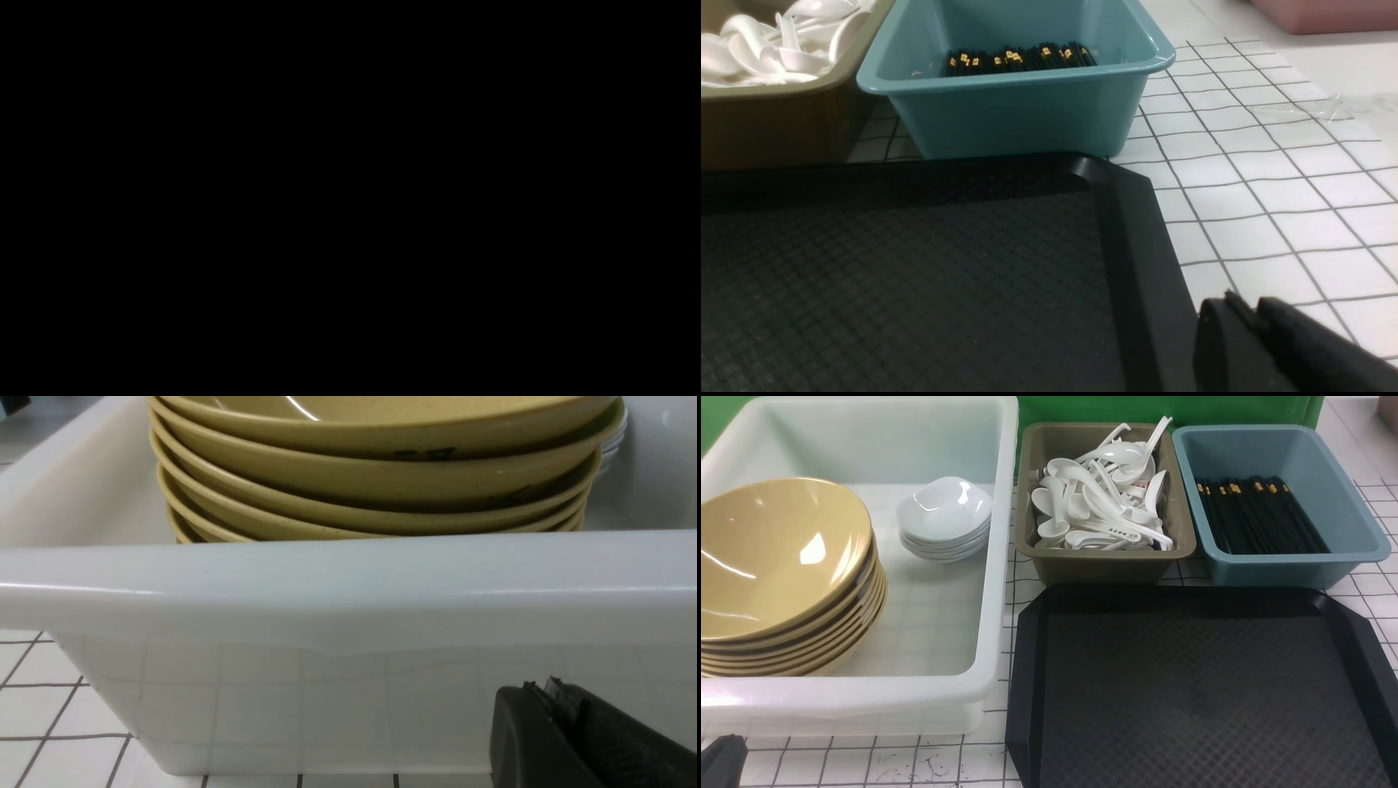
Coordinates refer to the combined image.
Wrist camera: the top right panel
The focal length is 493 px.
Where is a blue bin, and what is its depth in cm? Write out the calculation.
Location: (1027, 113)
Endpoints: (856, 79), (1147, 79)
Span in the image = 1147 − 856 = 291 px
Physical span ≈ 20.7 cm
Depth = focal length × physical span / span in the image = 493 × 20.7 / 291 = 35.1 cm
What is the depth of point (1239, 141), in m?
0.453
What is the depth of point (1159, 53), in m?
0.361
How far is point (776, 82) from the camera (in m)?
0.419
